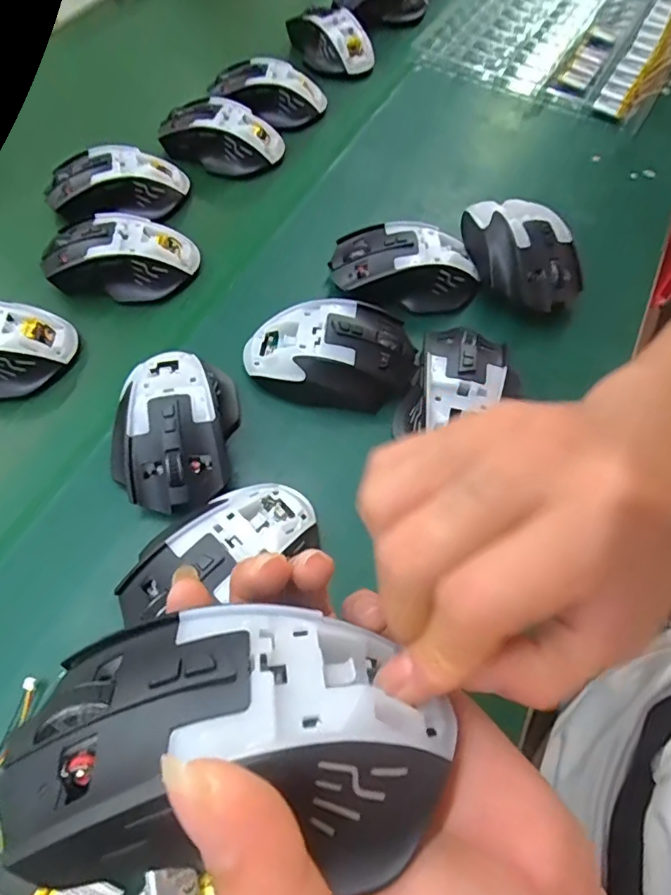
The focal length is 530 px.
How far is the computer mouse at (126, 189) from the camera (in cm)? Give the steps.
Edge pixels: (45, 190), (191, 183)
Physical size ≈ 12.6 cm
Size in pixels = sqrt((191 - 45)^2 + (190 - 183)^2) = 146 px
Distance = focal length * physical size / size in pixels = 530 * 12.6 / 146 = 45.7 cm
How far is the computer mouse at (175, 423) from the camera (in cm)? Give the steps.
Edge pixels: (169, 351), (169, 516)
Physical size ≈ 10.4 cm
Size in pixels = 516 - 351 = 165 px
Distance = focal length * physical size / size in pixels = 530 * 10.4 / 165 = 33.4 cm
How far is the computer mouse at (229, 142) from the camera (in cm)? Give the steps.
Edge pixels: (167, 116), (281, 160)
Physical size ≈ 11.5 cm
Size in pixels = sqrt((281 - 167)^2 + (160 - 116)^2) = 122 px
Distance = focal length * physical size / size in pixels = 530 * 11.5 / 122 = 50.0 cm
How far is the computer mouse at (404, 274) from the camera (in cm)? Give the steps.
Edge pixels: (334, 249), (479, 286)
Physical size ≈ 11.4 cm
Size in pixels = sqrt((479 - 334)^2 + (286 - 249)^2) = 150 px
Distance = focal length * physical size / size in pixels = 530 * 11.4 / 150 = 40.3 cm
